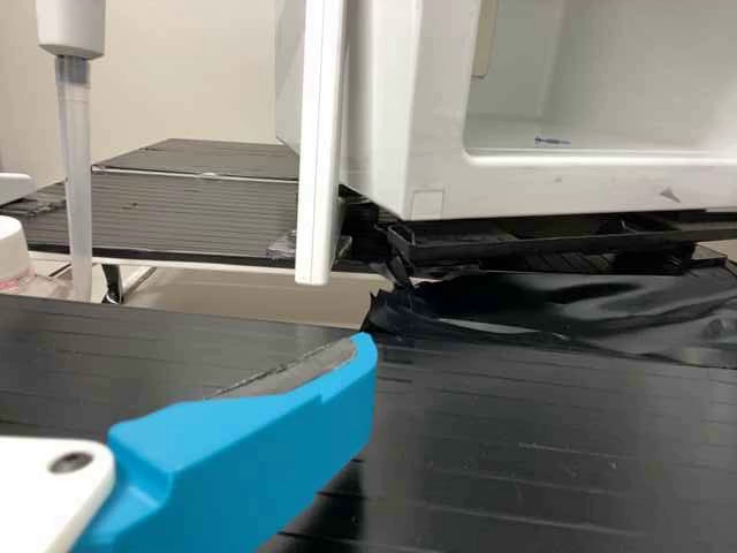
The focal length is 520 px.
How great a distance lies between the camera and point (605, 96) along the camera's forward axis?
51.0cm

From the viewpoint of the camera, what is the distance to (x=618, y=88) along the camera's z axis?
1.614ft

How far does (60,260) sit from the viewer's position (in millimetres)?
367

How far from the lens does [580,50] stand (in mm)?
541

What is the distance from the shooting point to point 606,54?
507 millimetres

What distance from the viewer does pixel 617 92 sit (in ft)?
1.620

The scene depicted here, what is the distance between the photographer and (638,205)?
0.336m

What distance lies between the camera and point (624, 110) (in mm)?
487
